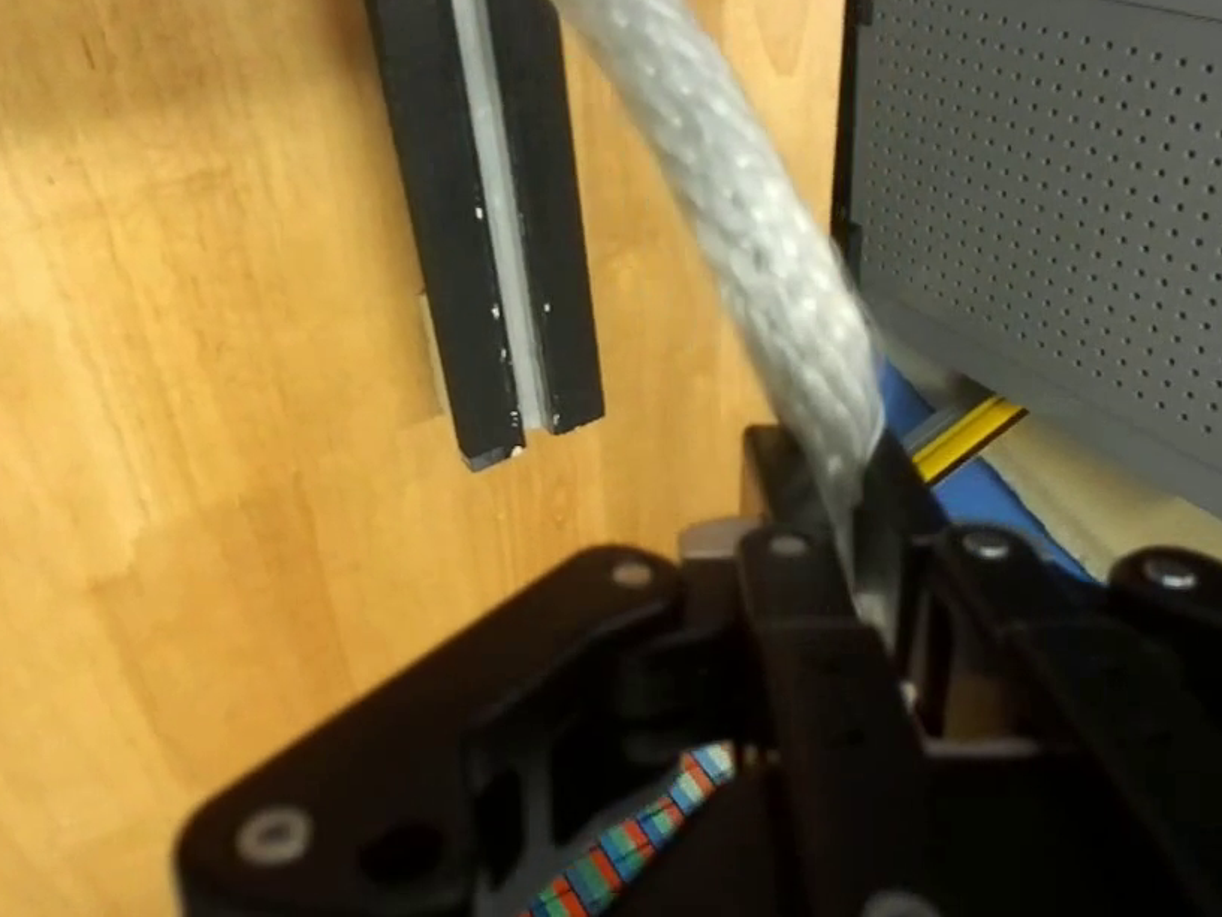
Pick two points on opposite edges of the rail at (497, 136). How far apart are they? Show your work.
Real size ~ 6.8 cm
Edges: (397, 157), (570, 122)
Size in the image = sqrt((570 - 397)**2 + (157 - 122)**2) = 177 px
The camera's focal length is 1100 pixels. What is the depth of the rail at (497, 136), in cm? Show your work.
Depth = focal length * real size / size in the image = 1100 * 6.8 / 177 = 42.3 cm
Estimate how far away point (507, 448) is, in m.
0.475
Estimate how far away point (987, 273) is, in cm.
122.5
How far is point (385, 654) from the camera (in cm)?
56.8
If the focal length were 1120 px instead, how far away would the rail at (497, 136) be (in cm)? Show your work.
Depth = focal length * real size / size in the image = 1120 * 6.8 / 177 = 43.0 cm
